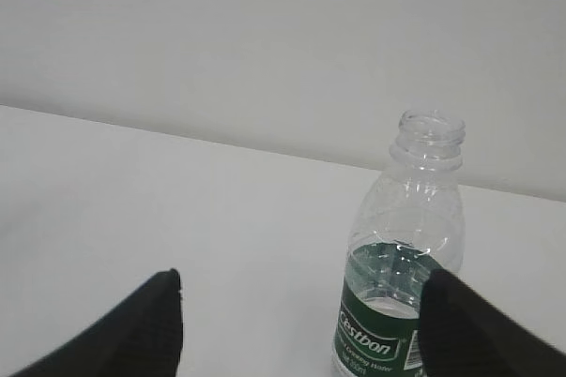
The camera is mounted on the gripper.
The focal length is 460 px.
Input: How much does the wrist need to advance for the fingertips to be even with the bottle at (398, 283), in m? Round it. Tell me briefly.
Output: Estimated 0.08 m.
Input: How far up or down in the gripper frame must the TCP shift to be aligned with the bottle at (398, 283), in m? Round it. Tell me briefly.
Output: You'd move 0.06 m down.
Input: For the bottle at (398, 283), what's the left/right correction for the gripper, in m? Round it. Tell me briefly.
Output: Maybe 0.05 m to the right.
